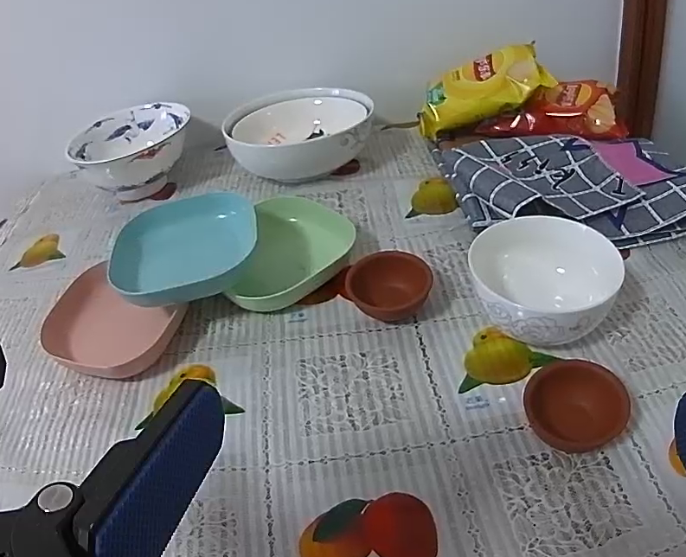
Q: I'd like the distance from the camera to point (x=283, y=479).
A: I'd say 33.4 centimeters.
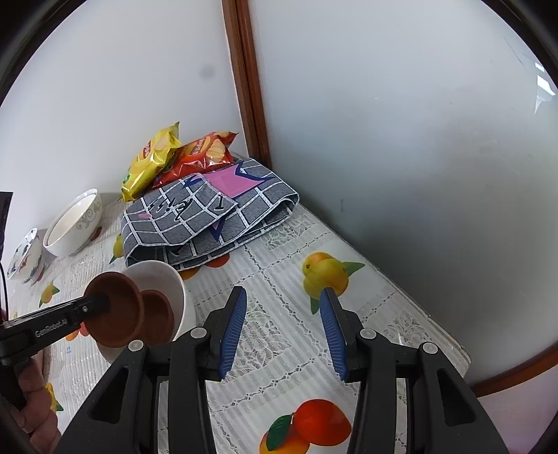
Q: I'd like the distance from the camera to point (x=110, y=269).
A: I'd say 26.9 centimeters.
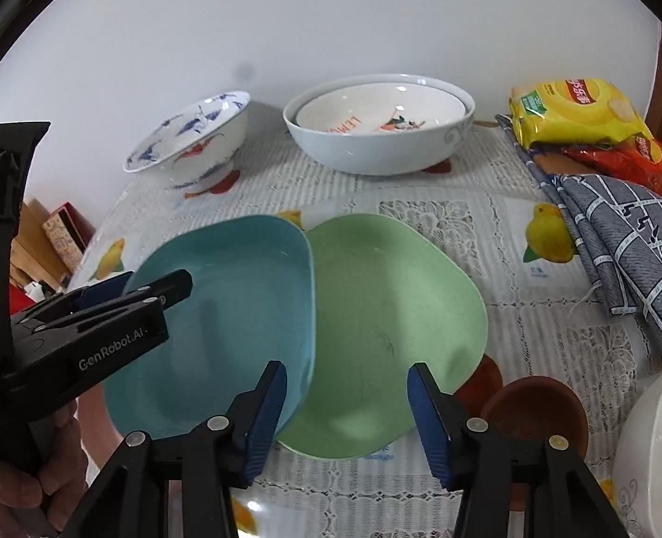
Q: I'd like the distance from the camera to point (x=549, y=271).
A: I'd say 17.9 centimeters.
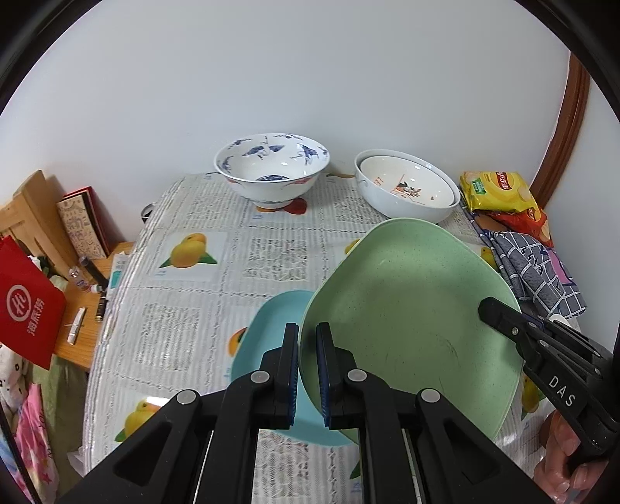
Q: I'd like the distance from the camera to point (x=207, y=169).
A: I'd say 43.8 centimeters.
